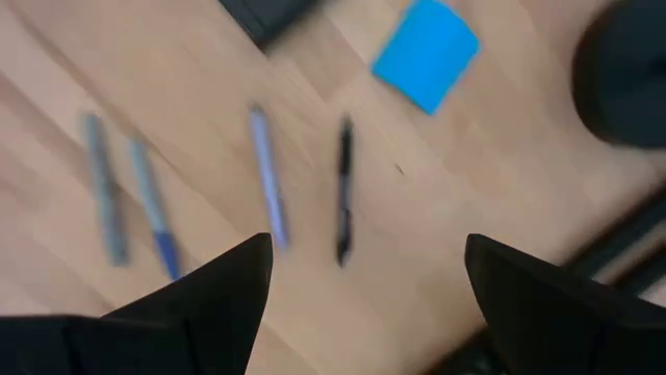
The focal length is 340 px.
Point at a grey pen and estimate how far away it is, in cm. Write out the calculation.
Location: (94, 131)
Opposite edges: (90, 113), (120, 265)
Size in pixels = √((120 − 90)² + (265 − 113)²) = 155 px
Actual size ≈ 13.7 cm
Depth = focal length × actual size ÷ size in pixels = 340 × 13.7 ÷ 155 = 30.1 cm
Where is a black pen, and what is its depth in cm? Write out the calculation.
Location: (346, 135)
Opposite edges: (344, 118), (344, 265)
Size in pixels = 265 − 118 = 147 px
Actual size ≈ 14.0 cm
Depth = focal length × actual size ÷ size in pixels = 340 × 14.0 ÷ 147 = 32.4 cm
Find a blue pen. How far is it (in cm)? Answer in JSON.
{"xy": [164, 240], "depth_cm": 30.4}
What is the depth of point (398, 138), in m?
0.306
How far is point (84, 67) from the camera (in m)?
0.274
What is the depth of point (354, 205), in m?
0.316
